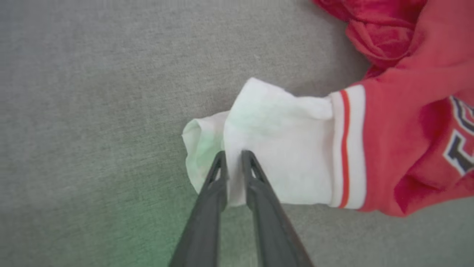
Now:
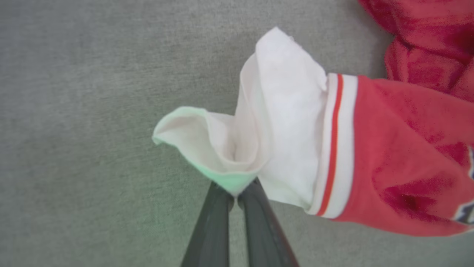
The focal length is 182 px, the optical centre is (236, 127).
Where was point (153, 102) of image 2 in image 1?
[139, 80]
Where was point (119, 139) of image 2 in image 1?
[104, 114]
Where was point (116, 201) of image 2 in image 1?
[96, 179]
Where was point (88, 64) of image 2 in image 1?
[80, 54]
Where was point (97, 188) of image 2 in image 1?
[77, 166]
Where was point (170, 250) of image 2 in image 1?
[157, 236]
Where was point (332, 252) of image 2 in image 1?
[350, 228]
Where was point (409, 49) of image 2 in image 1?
[364, 23]
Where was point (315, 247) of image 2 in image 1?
[328, 222]
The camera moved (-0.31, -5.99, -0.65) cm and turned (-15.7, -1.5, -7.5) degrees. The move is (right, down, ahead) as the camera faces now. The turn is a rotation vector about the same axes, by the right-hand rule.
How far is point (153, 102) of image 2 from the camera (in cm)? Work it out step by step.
In image 1: (139, 80)
Lens distortion: small
Without the rotation = (139, 80) rotated by (15.7, 1.5, 7.5) degrees = (144, 8)
Disparity in y = 8 - 102 = -94 px
Pixels from centre = 8 - 127 = -119 px
Depth = (focal length * move down - pixels from centre * move ahead) / disparity = (182 * (-5.99) - (-119) * (-0.65)) / (-94) = (-1090.18 - 77.35) / (-94) = -1167.53 / (-94) = 12.4 cm
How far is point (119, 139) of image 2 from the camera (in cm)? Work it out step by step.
In image 1: (104, 114)
Lens distortion: small
Without the rotation = (104, 114) rotated by (15.7, 1.5, 7.5) degrees = (108, 44)
Disparity in y = 44 - 139 = -95 px
Pixels from centre = 44 - 127 = -83 px
Depth = (focal length * move down - pixels from centre * move ahead) / disparity = (182 * (-5.99) - (-83) * (-0.65)) / (-95) = (-1090.18 - 53.95) / (-95) = -1144.13 / (-95) = 12.0 cm
